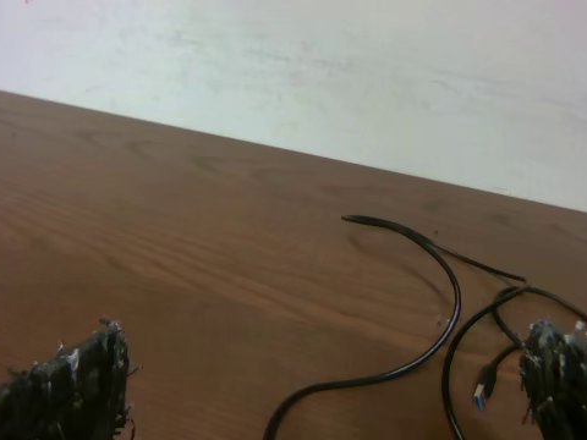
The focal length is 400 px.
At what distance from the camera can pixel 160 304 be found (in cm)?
33.1

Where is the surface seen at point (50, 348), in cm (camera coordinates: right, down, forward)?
(-17.0, 9.1, 28.8)

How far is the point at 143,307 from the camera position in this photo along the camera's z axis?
1.075 ft

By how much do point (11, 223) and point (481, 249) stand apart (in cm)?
49.5

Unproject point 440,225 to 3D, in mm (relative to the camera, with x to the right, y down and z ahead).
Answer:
(180, 7, 472)

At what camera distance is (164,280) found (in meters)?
0.358

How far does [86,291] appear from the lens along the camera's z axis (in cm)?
33.9

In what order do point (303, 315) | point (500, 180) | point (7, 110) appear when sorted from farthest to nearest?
1. point (7, 110)
2. point (500, 180)
3. point (303, 315)

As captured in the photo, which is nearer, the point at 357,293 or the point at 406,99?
the point at 357,293

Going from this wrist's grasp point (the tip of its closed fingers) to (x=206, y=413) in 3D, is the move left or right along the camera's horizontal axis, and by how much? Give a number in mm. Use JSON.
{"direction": "left", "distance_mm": 61}

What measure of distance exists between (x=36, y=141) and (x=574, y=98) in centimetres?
72.5

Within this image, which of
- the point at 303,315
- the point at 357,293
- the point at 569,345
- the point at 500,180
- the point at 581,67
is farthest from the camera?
the point at 500,180

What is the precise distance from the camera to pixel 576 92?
1.544 ft

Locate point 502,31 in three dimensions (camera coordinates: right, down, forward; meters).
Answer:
(0.257, -0.232, 0.469)

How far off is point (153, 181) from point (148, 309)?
224 millimetres

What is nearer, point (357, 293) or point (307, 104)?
point (357, 293)

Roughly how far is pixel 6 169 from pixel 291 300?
40.3 cm

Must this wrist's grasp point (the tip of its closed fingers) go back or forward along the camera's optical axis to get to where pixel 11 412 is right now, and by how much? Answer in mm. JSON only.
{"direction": "back", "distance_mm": 28}

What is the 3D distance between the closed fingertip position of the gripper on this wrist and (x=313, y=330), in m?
0.231

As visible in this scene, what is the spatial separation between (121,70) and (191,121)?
0.141 metres

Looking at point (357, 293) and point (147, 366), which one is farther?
point (357, 293)

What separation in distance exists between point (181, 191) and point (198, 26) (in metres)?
0.268

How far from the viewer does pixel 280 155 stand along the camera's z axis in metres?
0.608

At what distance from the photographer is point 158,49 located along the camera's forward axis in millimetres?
628

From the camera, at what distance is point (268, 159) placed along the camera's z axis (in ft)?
1.953

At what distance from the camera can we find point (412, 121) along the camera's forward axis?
55.1 centimetres

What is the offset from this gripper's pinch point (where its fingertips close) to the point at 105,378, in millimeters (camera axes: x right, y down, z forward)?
(-47, 1, -4)
